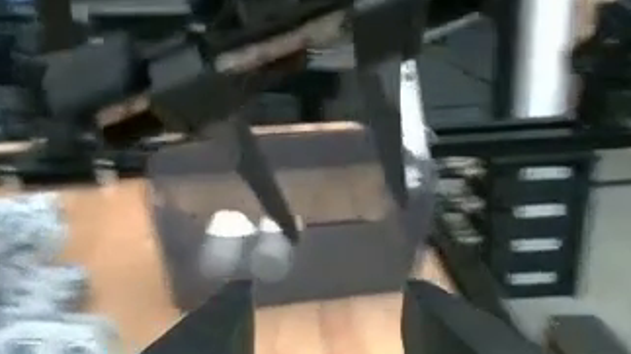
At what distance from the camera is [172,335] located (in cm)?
8.1

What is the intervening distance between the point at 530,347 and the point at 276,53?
0.18 meters

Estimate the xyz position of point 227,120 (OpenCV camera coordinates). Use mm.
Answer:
(-38, -24, 266)

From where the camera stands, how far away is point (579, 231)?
2.122ft

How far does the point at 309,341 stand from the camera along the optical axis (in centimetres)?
37.0

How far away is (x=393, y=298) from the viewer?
1.338ft

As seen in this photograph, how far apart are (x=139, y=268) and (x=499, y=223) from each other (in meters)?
0.36

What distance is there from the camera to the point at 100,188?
0.62m

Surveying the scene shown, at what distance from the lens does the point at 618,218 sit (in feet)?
5.72

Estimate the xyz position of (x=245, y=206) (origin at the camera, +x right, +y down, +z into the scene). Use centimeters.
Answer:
(-5.4, 2.2, 47.5)

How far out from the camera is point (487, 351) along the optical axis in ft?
0.26

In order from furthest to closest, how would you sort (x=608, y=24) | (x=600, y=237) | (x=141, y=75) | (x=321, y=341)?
(x=600, y=237), (x=608, y=24), (x=321, y=341), (x=141, y=75)

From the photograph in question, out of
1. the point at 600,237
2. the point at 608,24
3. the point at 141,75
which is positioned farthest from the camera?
the point at 600,237

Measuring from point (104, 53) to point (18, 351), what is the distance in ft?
0.48

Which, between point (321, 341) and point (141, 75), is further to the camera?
point (321, 341)

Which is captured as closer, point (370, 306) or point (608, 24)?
point (370, 306)

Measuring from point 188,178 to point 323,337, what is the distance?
16.2cm

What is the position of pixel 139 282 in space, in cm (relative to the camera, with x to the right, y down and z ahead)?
(-12.6, 7.5, 43.9)

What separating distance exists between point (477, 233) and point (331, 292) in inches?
11.69

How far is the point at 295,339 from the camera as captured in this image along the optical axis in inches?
14.57

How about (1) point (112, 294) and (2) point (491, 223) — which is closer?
(1) point (112, 294)

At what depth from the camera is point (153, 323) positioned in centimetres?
39.0

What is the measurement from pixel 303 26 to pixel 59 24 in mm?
441
